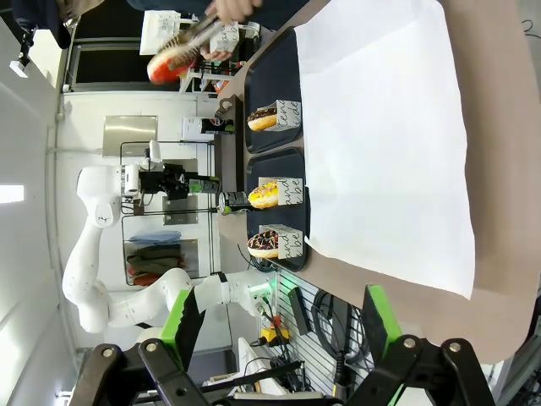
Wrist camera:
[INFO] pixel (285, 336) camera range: 103.3 cm
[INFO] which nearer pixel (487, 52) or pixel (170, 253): pixel (487, 52)
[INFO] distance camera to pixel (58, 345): 308.8 cm
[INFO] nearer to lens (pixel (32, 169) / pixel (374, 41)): pixel (374, 41)
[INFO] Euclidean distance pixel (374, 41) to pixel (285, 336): 96.4 cm
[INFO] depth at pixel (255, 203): 64.6 cm
